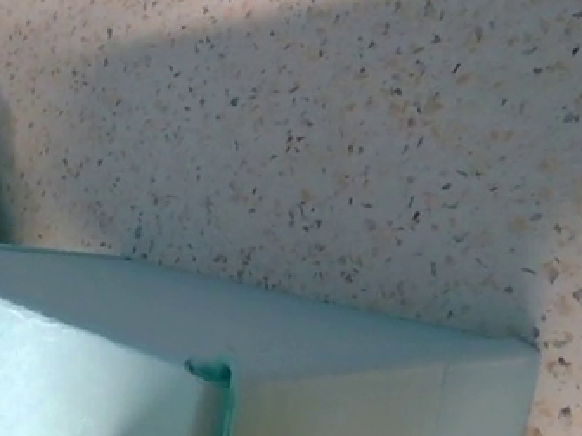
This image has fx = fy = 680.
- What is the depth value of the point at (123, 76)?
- From the viewpoint of this photo, the point at (123, 76) is 26.3 centimeters away.
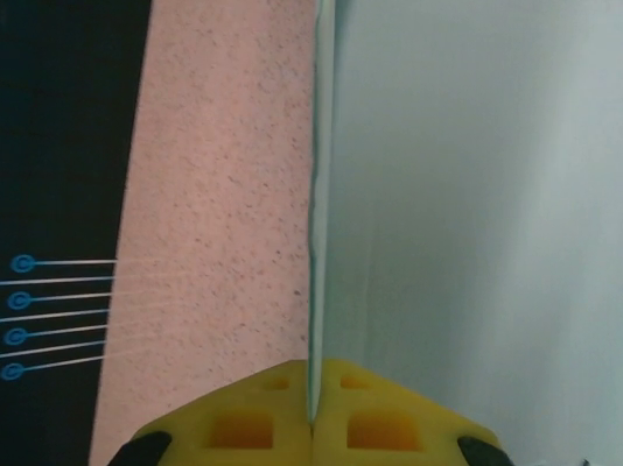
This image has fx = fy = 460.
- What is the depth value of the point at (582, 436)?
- From the viewpoint of this photo, the point at (582, 436) is 17.1 centimeters away.
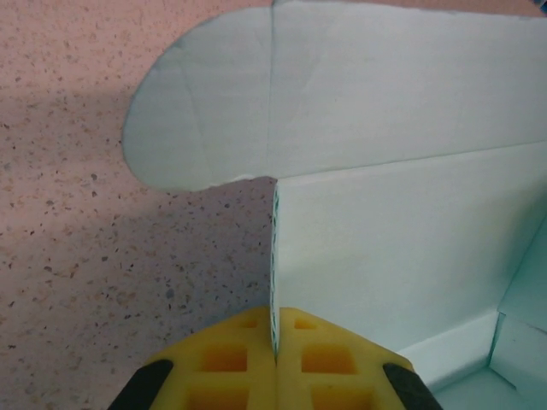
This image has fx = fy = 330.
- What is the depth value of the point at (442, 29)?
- From the viewpoint of this photo, the point at (442, 29) is 6.9 centimeters away.
